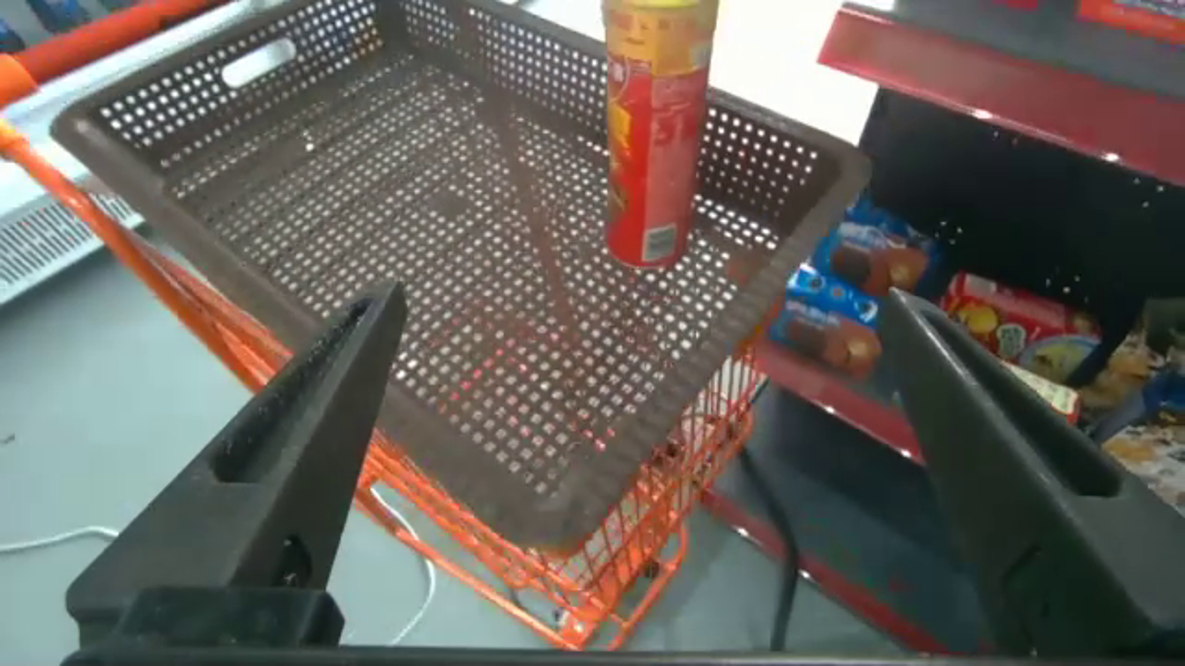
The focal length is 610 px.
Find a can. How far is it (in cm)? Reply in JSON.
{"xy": [652, 128], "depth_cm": 35.3}
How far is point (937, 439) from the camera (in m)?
0.106
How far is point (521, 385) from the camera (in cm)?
40.8
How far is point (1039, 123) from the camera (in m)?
0.407
